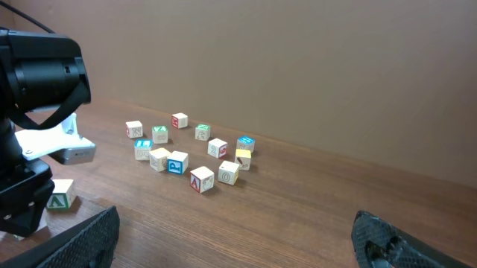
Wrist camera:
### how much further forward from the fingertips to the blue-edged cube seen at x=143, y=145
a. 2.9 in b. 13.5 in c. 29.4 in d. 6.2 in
b

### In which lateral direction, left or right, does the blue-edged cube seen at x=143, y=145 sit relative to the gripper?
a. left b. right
a

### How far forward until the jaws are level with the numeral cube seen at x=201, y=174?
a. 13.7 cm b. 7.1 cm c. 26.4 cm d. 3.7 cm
c

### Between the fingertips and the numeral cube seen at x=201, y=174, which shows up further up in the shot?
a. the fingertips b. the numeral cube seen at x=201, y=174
b

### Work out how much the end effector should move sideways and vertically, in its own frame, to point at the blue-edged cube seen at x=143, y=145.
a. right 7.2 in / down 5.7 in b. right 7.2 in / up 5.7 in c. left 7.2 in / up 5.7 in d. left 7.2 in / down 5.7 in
d

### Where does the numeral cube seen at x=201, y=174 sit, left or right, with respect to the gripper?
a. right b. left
b

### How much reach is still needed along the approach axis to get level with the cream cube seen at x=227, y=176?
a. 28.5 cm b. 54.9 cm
a

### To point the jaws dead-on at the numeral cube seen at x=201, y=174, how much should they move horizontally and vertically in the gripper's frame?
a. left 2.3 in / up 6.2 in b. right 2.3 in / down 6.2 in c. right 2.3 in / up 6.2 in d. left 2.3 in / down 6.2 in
d

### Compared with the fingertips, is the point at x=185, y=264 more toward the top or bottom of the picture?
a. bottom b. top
a

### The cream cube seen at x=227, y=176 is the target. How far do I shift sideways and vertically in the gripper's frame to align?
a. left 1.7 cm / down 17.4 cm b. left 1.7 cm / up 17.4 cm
a

